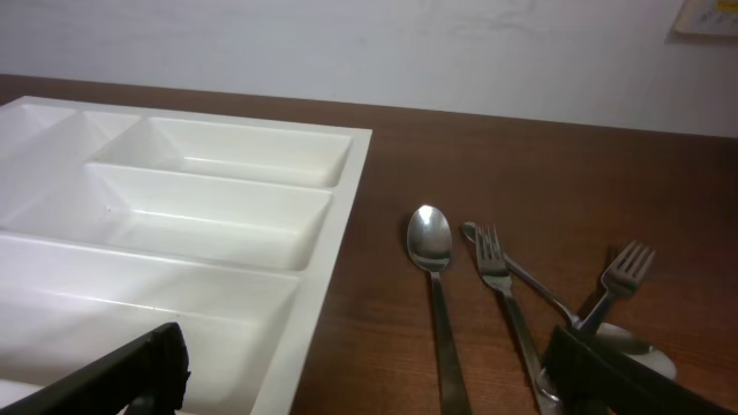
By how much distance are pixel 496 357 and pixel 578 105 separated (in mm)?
470

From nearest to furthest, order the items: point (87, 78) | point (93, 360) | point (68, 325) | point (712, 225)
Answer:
point (93, 360), point (68, 325), point (712, 225), point (87, 78)

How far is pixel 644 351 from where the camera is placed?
0.245m

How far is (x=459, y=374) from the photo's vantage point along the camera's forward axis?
25.1cm

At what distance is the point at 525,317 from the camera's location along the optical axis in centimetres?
29.1

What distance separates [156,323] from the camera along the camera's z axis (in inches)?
10.75

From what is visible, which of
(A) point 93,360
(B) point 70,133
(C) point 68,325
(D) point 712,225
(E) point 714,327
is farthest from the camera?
(B) point 70,133

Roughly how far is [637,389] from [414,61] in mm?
562

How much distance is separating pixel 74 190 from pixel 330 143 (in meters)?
0.247

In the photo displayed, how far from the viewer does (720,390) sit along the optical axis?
252 mm

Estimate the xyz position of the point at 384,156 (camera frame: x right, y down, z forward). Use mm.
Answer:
(24, -64, 481)

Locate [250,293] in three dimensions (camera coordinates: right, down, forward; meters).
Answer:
(-0.080, 0.061, 0.262)

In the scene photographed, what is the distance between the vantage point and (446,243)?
0.333m

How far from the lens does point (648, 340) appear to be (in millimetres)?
280

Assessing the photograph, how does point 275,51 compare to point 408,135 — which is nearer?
point 408,135

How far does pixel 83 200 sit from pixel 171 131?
12.8cm

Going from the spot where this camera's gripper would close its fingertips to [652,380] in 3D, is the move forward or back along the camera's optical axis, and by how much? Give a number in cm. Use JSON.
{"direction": "back", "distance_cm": 3.0}

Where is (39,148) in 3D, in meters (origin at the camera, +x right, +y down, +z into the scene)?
(-0.345, -0.061, 0.393)

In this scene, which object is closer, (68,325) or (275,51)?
(68,325)

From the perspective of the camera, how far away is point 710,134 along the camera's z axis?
573 mm

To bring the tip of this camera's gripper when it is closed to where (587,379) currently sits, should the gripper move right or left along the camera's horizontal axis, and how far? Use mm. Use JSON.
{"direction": "right", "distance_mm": 47}

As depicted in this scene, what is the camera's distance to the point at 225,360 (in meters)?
0.253

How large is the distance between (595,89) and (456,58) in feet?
0.704

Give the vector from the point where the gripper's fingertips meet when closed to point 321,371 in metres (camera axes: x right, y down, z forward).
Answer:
(-0.030, 0.076, 0.154)

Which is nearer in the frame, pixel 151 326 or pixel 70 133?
pixel 151 326

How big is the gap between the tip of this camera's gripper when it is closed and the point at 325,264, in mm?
167

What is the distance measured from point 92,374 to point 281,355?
14.6cm
